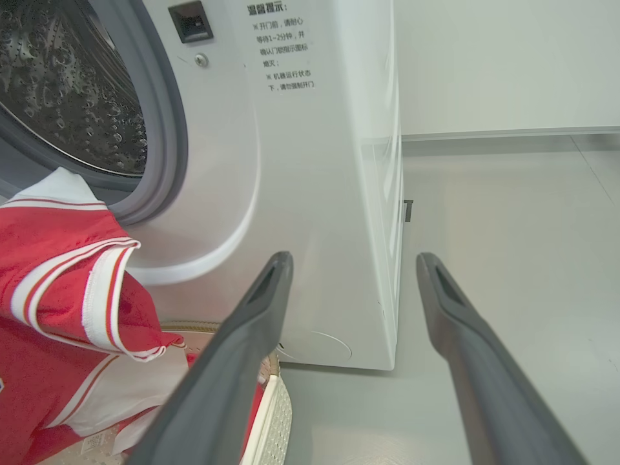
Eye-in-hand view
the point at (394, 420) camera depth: 398 mm.
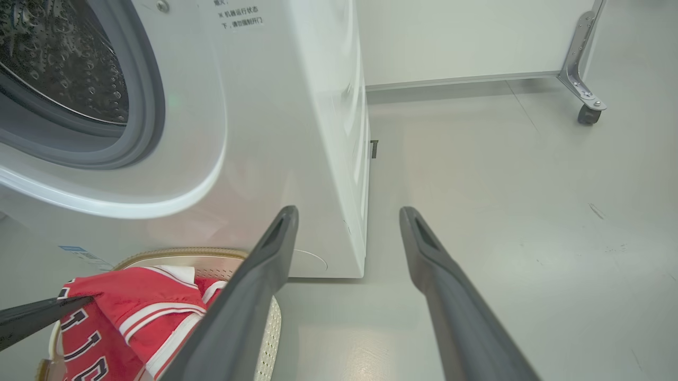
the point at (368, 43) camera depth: 719 mm.
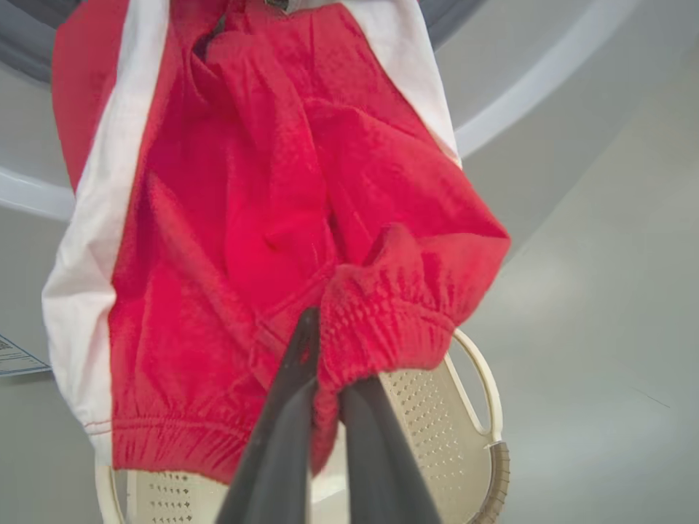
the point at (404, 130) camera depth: 166 mm.
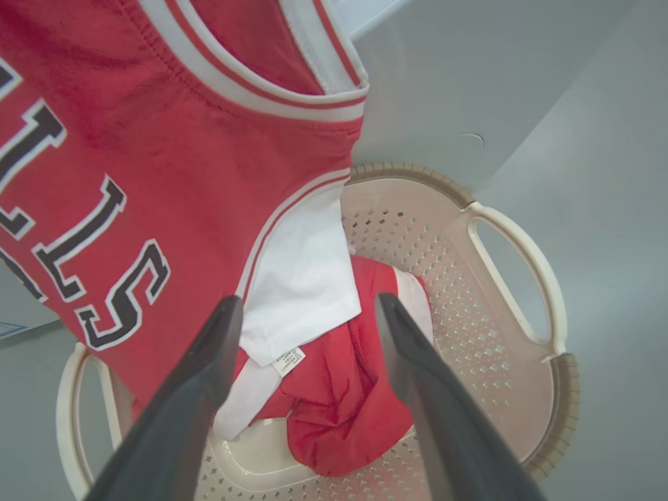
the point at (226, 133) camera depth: 125 mm.
